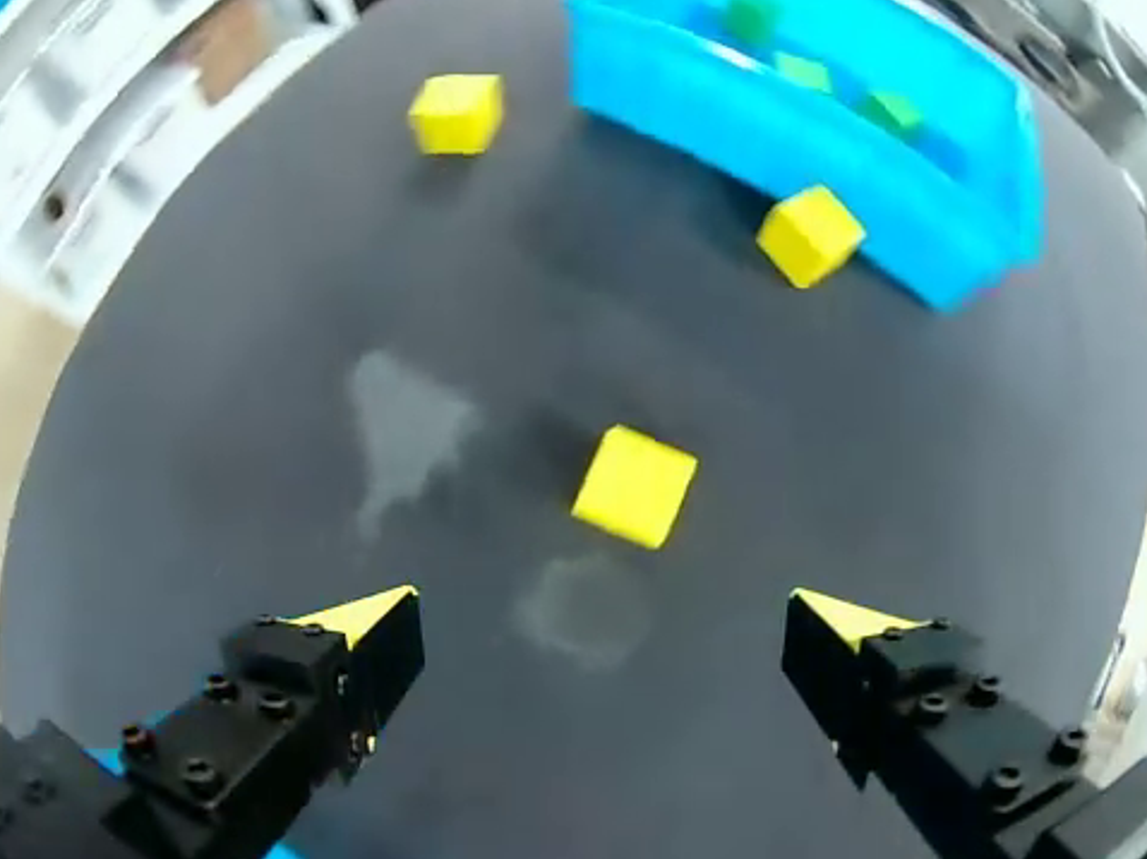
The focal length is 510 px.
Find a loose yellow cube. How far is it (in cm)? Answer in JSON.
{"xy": [634, 485], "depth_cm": 15.9}
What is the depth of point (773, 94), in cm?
16.1
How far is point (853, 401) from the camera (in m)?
0.201
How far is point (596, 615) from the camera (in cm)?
17.7
